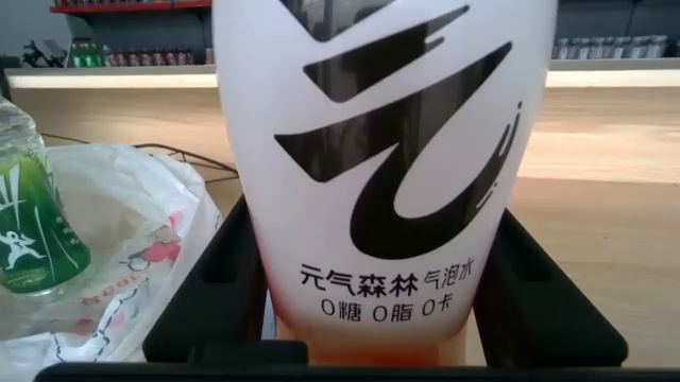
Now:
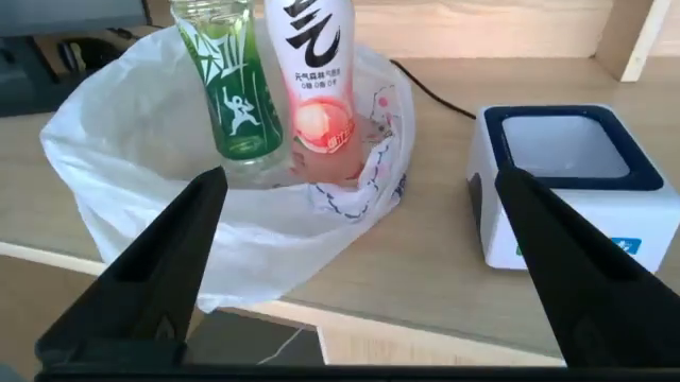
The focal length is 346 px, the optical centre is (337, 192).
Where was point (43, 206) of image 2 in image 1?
out of view
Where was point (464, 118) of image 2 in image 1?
hidden
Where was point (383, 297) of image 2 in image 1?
out of view
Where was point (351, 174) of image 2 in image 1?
hidden
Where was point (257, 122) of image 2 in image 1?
[41, 255]
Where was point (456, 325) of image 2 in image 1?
out of view
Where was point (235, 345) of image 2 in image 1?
out of view
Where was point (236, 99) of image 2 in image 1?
[11, 234]
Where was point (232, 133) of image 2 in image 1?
[9, 266]
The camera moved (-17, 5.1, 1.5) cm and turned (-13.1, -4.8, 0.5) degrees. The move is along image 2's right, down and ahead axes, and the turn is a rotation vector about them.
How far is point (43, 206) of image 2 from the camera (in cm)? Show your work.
In image 1: out of view, so can't triangulate
Depth ≈ 35.6 cm
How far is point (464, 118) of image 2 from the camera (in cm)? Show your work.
In image 1: hidden, so can't triangulate
Depth ≈ 40.6 cm
